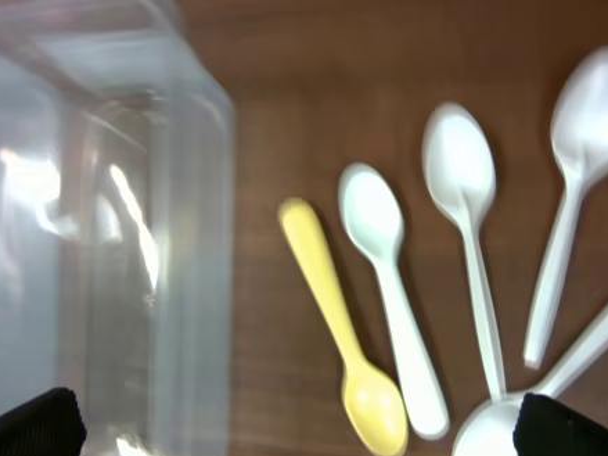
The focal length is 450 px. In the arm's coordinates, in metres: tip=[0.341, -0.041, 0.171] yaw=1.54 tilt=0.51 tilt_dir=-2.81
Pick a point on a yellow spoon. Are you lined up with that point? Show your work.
Yellow spoon: pixel (342, 333)
Spot straight below the gripper: (358, 318)
Error right in the image ~ -0.009 m
Error up in the image ~ -0.008 m
Image right, in the arm's axes = (cos(yaw), sin(yaw)) = (cos(1.54), sin(1.54)) = (0.031, 1.000)
Image up, in the arm's axes = (-sin(yaw), cos(yaw)) = (-1.000, 0.031)
Move = error right * image right + error up * image up = -0.009 * (0.031, 1.000) + (-0.008) * (-1.000, 0.031) = (0.008, -0.009) m
New position = tip + move = (0.341, -0.041) + (0.008, -0.009) = (0.349, -0.050) m
Length of the move = sqrt(0.008**2 + (-0.009)**2) = 0.012 m
Lined up (within 0.02 m)? 0.012 < 0.02, so yes
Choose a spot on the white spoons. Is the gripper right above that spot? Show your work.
White spoons: pixel (392, 300)
Spot straight below the gripper: (358, 318)
Error right in the image ~ 0.021 m
Error up in the image ~ 0.013 m
Image right, in the arm's axes = (cos(yaw), sin(yaw)) = (cos(1.54), sin(1.54)) = (0.031, 1.000)
Image up, in the arm's axes = (-sin(yaw), cos(yaw)) = (-1.000, 0.031)
Move = error right * image right + error up * image up = 0.021 * (0.031, 1.000) + 0.013 * (-1.000, 0.031) = (-0.012, 0.021) m
New position = tip + move = (0.341, -0.041) + (-0.012, 0.021) = (0.329, -0.020) m
Length of the move = sqrt((-0.012)**2 + 0.021**2) = 0.024 m
Lined up (within 0.02 m)? 0.024 >= 0.02, so no
